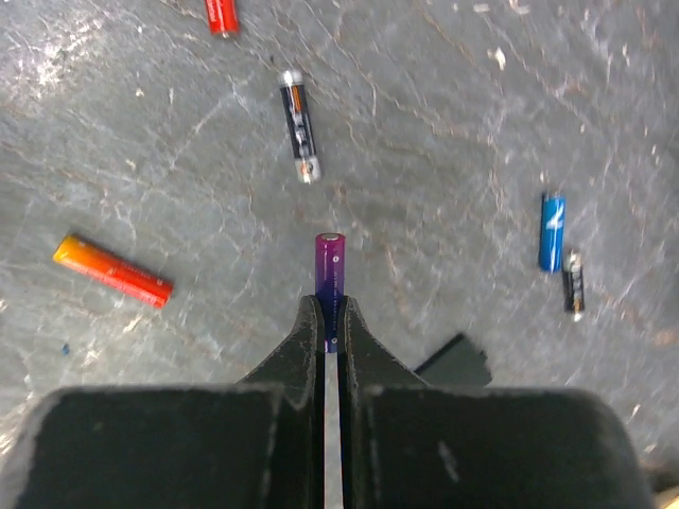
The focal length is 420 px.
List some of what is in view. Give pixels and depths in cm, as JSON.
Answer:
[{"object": "purple battery", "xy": [331, 265], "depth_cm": 13.8}]

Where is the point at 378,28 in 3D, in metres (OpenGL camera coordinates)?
(0.017, 0.094, -0.170)

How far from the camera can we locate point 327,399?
0.065 meters

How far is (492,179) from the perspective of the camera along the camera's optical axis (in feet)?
0.676

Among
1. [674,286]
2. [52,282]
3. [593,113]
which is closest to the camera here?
[52,282]

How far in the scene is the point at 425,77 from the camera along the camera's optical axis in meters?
0.182

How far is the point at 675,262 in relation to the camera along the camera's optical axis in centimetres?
26.5

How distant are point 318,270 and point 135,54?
0.102 m

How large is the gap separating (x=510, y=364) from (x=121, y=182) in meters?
0.225

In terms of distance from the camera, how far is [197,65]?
15.4 centimetres

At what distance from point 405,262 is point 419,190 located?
0.035 m

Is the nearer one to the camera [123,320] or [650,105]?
[123,320]

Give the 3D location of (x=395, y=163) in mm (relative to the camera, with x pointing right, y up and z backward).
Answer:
(26, 41, -188)

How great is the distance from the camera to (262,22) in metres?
0.156

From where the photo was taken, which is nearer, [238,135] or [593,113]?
[238,135]

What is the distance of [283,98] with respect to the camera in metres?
0.160

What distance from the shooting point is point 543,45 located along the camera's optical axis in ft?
0.637
